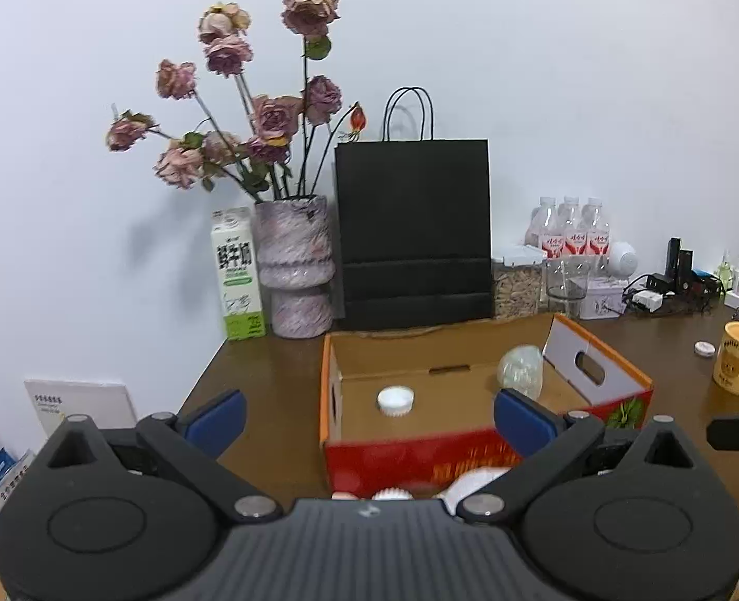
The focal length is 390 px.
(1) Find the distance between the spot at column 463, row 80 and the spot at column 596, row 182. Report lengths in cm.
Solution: Roughly 36.1 centimeters in a straight line.
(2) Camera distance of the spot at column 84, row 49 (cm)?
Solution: Estimated at 57.3 centimeters.
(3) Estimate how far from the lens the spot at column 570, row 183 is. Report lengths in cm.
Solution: Maybe 72.2 centimeters.
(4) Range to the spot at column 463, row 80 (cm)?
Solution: It's 65.5 centimeters away.
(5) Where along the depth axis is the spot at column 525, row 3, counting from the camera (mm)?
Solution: The camera is 598 millimeters from the spot at column 525, row 3.
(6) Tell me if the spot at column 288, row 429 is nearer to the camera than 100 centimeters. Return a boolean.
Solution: true
